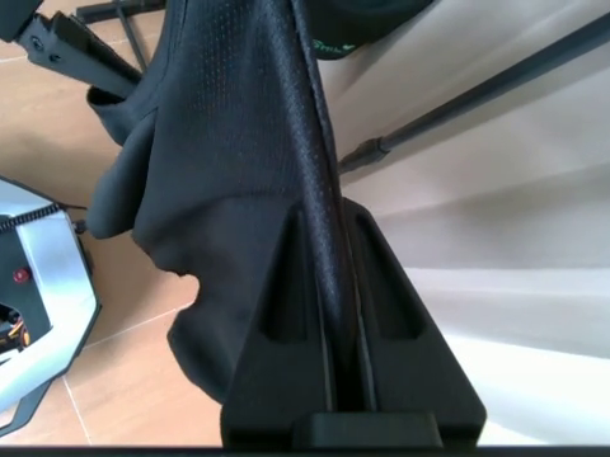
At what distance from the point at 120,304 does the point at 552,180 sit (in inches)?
42.14

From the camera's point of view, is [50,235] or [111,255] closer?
[50,235]

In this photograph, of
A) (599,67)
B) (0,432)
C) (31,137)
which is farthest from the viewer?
(31,137)

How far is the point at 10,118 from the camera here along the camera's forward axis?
1.03 meters

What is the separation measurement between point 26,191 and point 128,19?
637mm

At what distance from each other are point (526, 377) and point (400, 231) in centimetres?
37.2

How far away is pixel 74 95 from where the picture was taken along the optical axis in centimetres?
110.2

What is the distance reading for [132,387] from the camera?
1.14 metres

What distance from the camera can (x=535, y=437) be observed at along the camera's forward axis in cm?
73.7

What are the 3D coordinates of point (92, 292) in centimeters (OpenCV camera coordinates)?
(-46.7, 14.1, 88.9)

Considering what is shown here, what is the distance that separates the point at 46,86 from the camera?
1074 mm

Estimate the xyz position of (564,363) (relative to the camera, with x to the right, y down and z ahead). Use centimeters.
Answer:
(40.4, 21.1, 64.2)

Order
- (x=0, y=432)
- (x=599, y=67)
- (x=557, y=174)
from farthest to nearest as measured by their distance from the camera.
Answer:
(x=0, y=432) → (x=557, y=174) → (x=599, y=67)

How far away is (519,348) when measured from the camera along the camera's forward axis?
28.09 inches

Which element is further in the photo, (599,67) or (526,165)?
(526,165)

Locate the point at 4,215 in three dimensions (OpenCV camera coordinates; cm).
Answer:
(-61.6, -2.8, 82.0)

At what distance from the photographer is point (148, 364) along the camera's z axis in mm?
1158

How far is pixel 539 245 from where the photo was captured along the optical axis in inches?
24.18

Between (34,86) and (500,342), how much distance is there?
1.26 metres

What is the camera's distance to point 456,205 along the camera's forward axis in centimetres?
78.8

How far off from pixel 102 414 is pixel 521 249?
3.634ft

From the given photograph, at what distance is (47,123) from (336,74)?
771mm

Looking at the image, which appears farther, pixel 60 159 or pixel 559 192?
pixel 60 159
